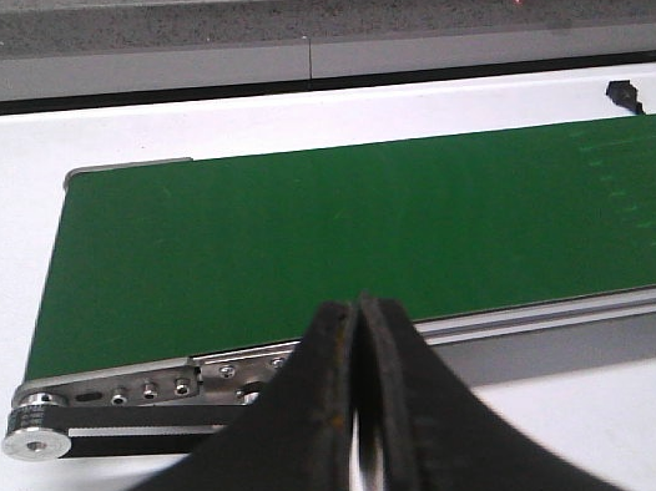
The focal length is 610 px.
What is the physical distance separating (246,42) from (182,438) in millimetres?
355

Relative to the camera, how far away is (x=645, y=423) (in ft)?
1.135

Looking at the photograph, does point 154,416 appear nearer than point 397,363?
No

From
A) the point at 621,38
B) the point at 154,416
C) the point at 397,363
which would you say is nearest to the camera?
the point at 397,363

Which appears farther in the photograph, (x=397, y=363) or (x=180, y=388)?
(x=180, y=388)

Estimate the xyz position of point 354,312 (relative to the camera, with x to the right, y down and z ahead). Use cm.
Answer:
(0.5, 1.3, 11.7)

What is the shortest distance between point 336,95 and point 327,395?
1.715 feet

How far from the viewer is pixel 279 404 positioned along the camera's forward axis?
0.269 ft

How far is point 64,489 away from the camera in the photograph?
33.1cm

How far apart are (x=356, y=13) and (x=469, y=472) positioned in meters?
0.517

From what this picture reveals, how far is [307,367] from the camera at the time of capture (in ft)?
0.307

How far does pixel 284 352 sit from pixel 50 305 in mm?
125

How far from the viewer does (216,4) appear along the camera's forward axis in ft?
1.667

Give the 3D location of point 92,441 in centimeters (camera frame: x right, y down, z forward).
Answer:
(-11.0, 9.2, 30.3)

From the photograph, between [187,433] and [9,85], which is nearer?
[187,433]

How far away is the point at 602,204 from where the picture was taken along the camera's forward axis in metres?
0.370

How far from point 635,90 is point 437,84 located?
0.185 meters

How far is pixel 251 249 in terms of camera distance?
350 millimetres

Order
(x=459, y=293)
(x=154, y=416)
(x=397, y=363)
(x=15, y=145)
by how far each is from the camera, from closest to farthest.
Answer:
(x=397, y=363)
(x=154, y=416)
(x=459, y=293)
(x=15, y=145)

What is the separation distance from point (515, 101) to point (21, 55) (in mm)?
441

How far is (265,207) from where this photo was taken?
1.226ft

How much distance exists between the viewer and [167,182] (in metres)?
0.390

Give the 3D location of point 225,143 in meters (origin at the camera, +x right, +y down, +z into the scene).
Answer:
(-0.089, -0.088, 0.528)
